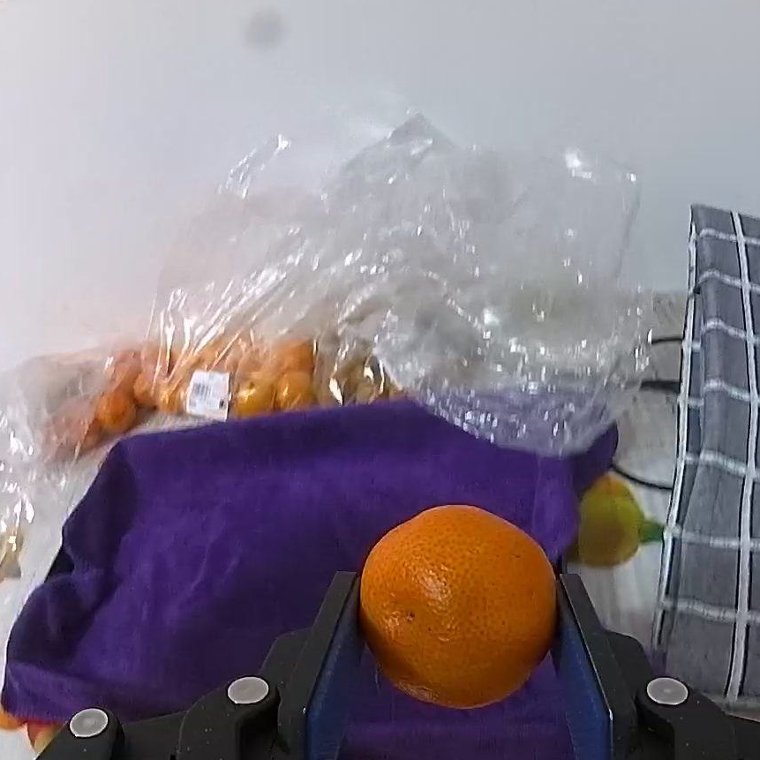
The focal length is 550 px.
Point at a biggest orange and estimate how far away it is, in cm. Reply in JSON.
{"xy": [454, 587], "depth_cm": 9.7}
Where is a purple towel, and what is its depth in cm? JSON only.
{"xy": [208, 539], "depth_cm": 32.5}
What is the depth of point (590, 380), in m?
0.30
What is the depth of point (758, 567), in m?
0.23
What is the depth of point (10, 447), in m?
0.37
